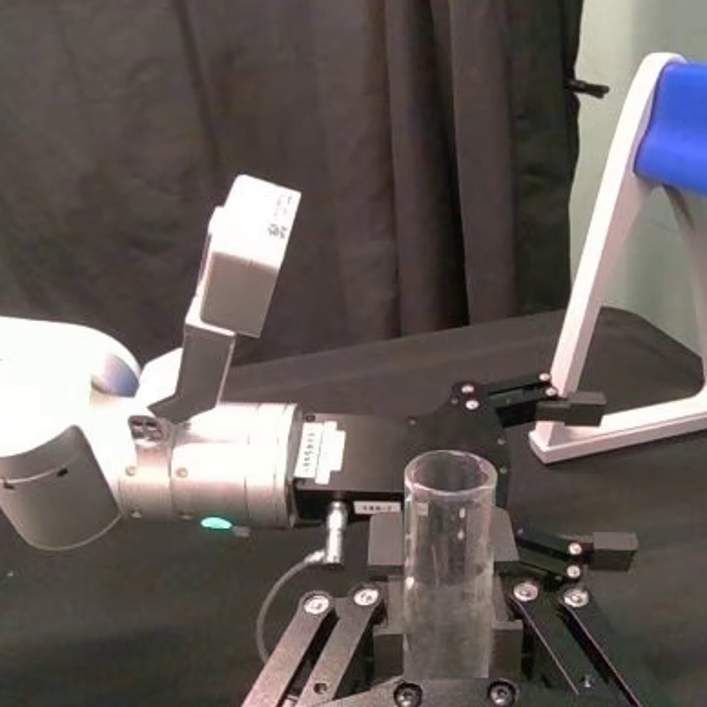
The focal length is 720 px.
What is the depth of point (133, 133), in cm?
107.4
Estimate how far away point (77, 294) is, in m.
1.15
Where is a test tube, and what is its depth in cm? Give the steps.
Position in the image: (449, 611)
Edges: (405, 564), (493, 565)
Span in pixels = sqrt((493 - 405)**2 + (565 - 564)**2) = 88 px
Actual span ~ 1.7 cm
Depth = focal length * actual span / span in pixels = 720 * 1.7 / 88 = 13.9 cm
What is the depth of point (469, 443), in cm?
33.0
